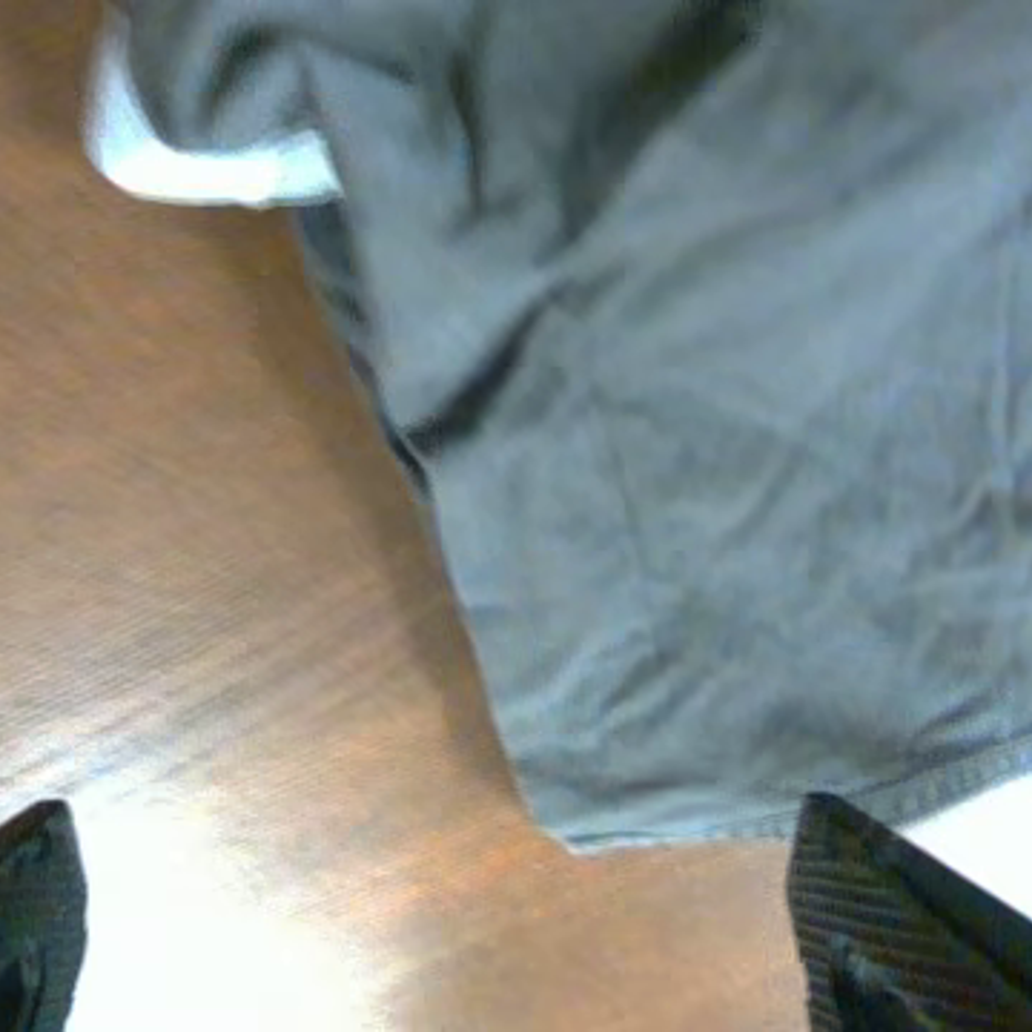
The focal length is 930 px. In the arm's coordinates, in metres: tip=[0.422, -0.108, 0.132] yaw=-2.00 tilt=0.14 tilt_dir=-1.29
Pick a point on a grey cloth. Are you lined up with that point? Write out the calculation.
Grey cloth: pixel (858, 319)
Where the gripper would land: (378, 450)
Gap right in the picture ≈ 0.118 m
Gap up in the picture ≈ 0.031 m
Picture right, in the arm's axes = (cos(yaw), sin(yaw)) = (cos(-2.00), sin(-2.00)) = (-0.416, -0.909)
Picture up, in the arm's axes = (-sin(yaw), cos(yaw)) = (0.909, -0.416)
Move = gap right × picture right + gap up × picture up = 0.118 × (-0.416, -0.909) + 0.031 × (0.909, -0.416) = (-0.021, -0.120) m
Goal = tip + move = (0.422, -0.108) + (-0.021, -0.120) = (0.401, -0.228) m
Length of the move = √((-0.021)² + (-0.120)²) = 0.122 m
Lined up (within 0.02 m)? 0.122 ≥ 0.02, so no
